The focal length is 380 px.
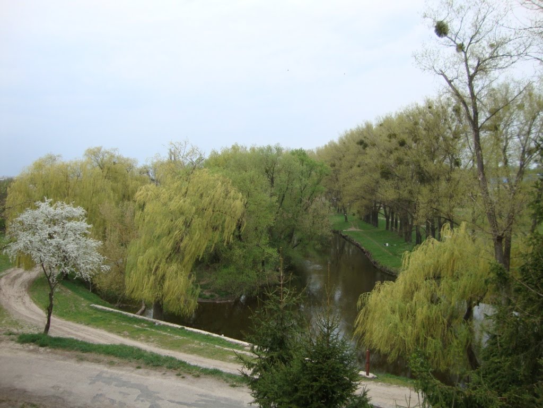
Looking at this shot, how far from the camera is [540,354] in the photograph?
8219 millimetres

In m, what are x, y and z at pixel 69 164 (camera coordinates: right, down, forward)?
(-13.97, -2.74, 26.44)

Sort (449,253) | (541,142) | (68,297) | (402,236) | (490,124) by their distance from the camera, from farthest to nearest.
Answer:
1. (402,236)
2. (68,297)
3. (490,124)
4. (449,253)
5. (541,142)

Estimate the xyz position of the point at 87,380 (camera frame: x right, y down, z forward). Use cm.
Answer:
(-526, 504, 1092)

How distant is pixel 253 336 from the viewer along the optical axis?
8555 mm

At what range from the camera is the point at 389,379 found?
12.8 m

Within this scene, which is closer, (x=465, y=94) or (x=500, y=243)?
(x=500, y=243)

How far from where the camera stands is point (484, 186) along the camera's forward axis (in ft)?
43.8

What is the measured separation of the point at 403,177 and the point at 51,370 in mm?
28475

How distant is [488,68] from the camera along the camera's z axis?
13555mm

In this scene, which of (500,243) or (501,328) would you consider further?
(500,243)

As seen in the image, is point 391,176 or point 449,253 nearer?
point 449,253

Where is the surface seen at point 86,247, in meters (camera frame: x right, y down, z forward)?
(-7.58, 1.79, 15.66)

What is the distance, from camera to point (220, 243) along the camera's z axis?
2248 cm

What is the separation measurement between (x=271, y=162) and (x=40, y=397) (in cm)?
2402

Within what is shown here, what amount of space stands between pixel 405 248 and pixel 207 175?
22.6m

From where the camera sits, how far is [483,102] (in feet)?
51.4

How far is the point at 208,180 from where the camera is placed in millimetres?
21234

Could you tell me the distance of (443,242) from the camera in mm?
14398

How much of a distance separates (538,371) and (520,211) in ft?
20.7

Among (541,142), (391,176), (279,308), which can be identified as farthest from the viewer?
(391,176)

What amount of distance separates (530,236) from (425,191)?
18489mm

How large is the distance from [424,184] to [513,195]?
686 inches
